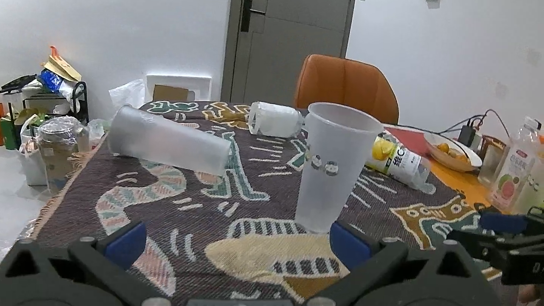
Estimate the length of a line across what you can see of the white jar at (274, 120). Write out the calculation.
Physical span ~ 6.6 cm
Endpoints: (273, 137), (276, 104)
Span in the image = sqrt((276 - 273)**2 + (137 - 104)**2) = 33 px
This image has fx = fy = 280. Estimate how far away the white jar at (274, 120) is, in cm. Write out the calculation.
Distance = focal length * physical span / span in the image = 280 * 6.6 / 33 = 56.0 cm
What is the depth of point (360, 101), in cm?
103.7
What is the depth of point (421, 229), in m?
0.341
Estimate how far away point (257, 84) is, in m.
1.901
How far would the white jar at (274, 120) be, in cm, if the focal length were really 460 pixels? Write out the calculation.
Distance = focal length * physical span / span in the image = 460 * 6.6 / 33 = 92.0 cm
